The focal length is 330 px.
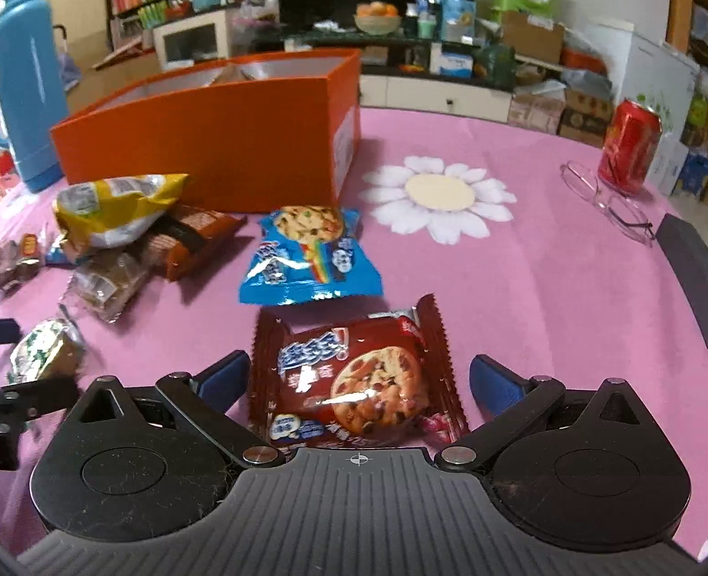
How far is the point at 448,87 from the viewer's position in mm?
1244

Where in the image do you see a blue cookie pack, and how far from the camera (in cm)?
(307,257), 17.3 cm

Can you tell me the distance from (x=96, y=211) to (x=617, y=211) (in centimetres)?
44.3

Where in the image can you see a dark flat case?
[691, 275]

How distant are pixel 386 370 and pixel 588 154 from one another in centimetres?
47.2

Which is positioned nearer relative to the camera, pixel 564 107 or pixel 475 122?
pixel 475 122

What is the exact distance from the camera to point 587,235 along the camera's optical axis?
23.4 cm

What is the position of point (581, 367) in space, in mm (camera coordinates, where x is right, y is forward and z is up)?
(123, 150, -44)

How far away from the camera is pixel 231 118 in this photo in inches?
7.43

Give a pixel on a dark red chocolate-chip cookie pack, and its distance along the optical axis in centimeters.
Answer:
[356,383], 11.1 centimeters

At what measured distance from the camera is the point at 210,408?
0.074 m

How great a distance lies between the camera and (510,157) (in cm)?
33.4

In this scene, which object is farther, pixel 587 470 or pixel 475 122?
pixel 475 122

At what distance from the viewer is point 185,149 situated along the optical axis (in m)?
0.207

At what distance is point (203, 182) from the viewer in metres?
0.228

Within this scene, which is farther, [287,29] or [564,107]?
[287,29]

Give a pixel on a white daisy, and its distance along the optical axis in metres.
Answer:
(440, 198), 0.263 metres

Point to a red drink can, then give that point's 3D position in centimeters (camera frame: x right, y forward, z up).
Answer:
[630, 146], at (31.2, 25.8, 15.7)

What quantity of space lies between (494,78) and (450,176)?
1.277 metres

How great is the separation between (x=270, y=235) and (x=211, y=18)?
1775mm

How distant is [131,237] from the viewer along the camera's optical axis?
0.174m

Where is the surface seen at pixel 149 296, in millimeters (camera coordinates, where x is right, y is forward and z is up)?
(-131, 188, -6)
